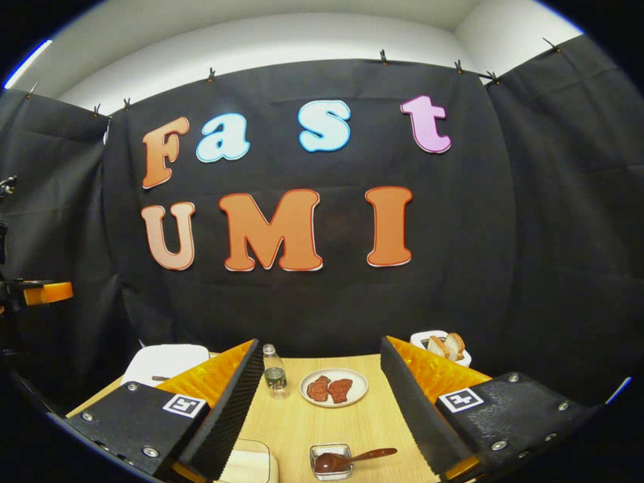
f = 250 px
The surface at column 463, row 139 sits 76.2 cm from the camera.
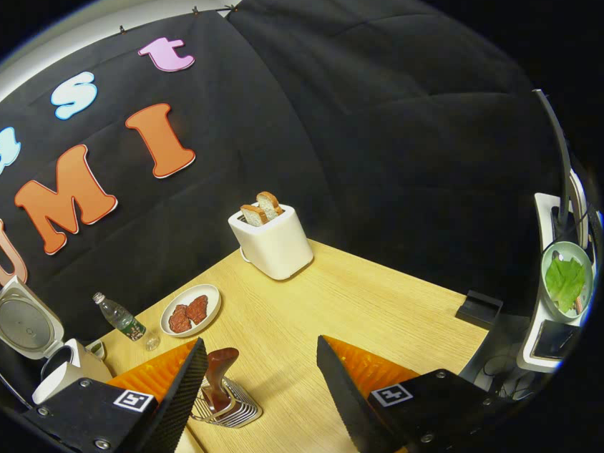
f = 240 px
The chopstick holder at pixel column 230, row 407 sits 17.3 cm from the camera.
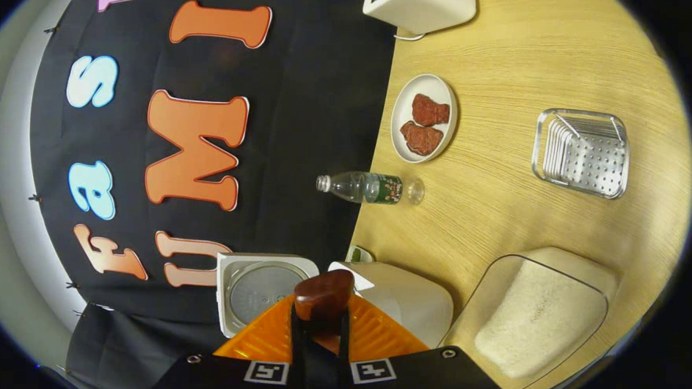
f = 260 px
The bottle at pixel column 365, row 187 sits 44.7 cm from the camera.
